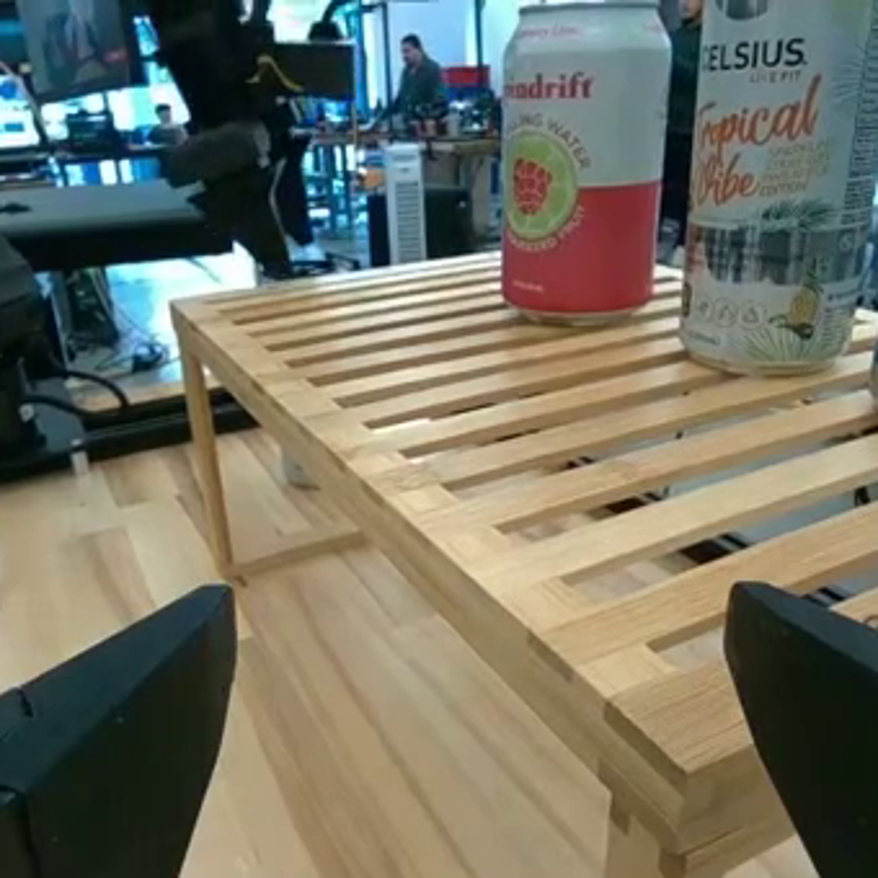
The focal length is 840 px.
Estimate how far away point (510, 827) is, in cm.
32.4
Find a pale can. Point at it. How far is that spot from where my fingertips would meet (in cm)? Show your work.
Where the fingertips would meet: at (492, 612), depth ≈ 10.9 cm
Pale can: at (794, 55), depth ≈ 23.7 cm
Ahead = object depth - fingertip depth = 23.7 - 10.9 = 12.8 cm
Right of the fingertips ≈ 9.9 cm
Down from the fingertips ≈ -13.8 cm
Straight-line distance = sqrt(ahead^2 + right^2 + down^2) = sqrt(12.8^2 + 9.9^2 + (-13.8)^2) = 21.3 cm
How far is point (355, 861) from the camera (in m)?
0.31
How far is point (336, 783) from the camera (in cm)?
35.0
